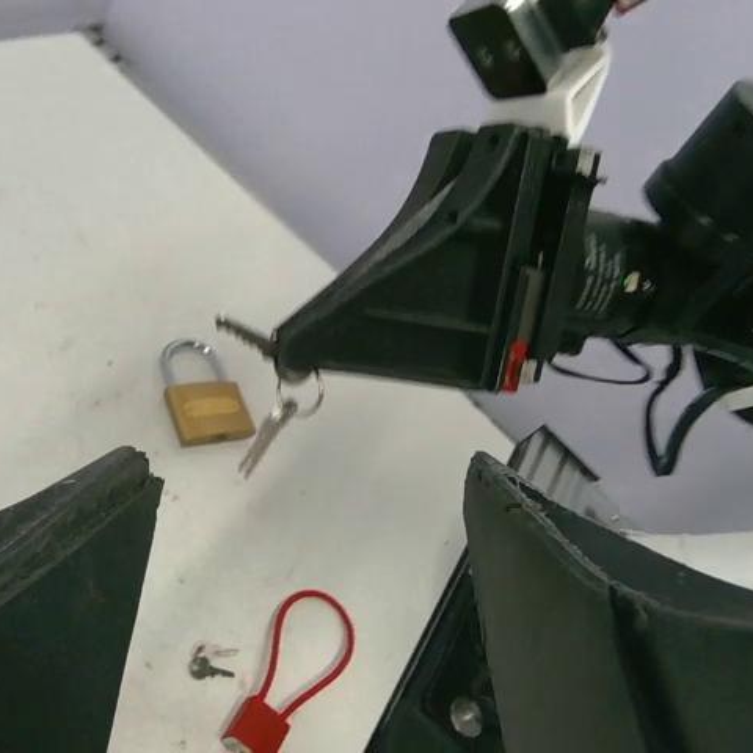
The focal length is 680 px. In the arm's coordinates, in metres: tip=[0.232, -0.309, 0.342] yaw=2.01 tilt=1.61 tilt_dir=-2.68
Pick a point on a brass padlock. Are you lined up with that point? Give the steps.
Brass padlock: at (207, 411)
Where the gripper would land if lowered vertically: below the picture
Offset right in the picture ≈ 0.074 m
Offset up in the picture ≈ 0.263 m
Picture right, in the arm's axes = (cos(yaw), sin(yaw)) = (cos(2.01), sin(2.01)) = (-0.425, 0.905)
Picture up, in the arm's axes = (-sin(yaw), cos(yaw)) = (-0.905, -0.425)
Move = offset right · picture right + offset up · picture up = 0.074 · (-0.425, 0.905) + 0.263 · (-0.905, -0.425) = (-0.269, -0.045) m
Goal = tip + move = (0.232, -0.309) + (-0.269, -0.045) = (-0.037, -0.354) m
Distance to move = √((-0.269)² + (-0.045)²) = 0.273 m
Lined up (within 0.02 m)? 0.273 ≥ 0.02, so no
